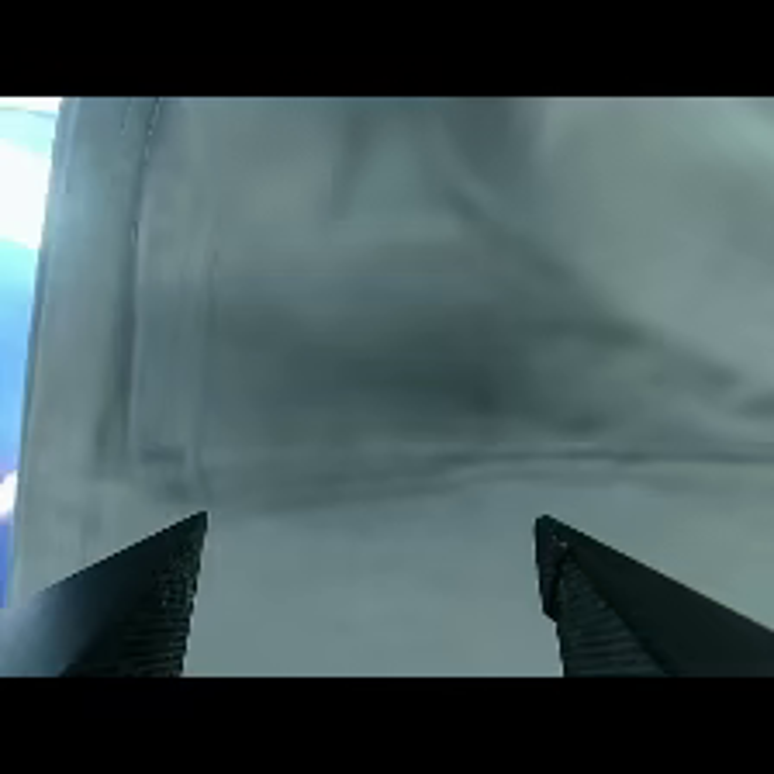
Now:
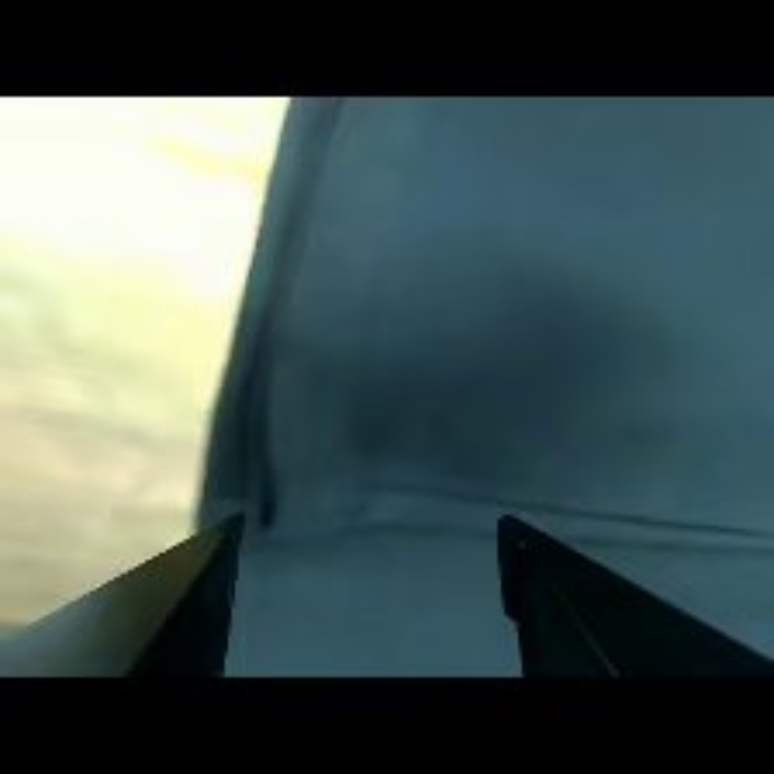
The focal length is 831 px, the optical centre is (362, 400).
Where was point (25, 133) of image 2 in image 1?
out of view
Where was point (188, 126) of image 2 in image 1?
out of view
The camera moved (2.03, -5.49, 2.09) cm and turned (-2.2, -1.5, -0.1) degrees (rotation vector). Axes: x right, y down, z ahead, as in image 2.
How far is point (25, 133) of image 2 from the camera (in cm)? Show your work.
Same point in image 1: out of view, so can't triangulate
Estimated depth ≈ 19.6 cm
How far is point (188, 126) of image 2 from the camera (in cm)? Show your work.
Same point in image 1: out of view, so can't triangulate
Estimated depth ≈ 20.1 cm
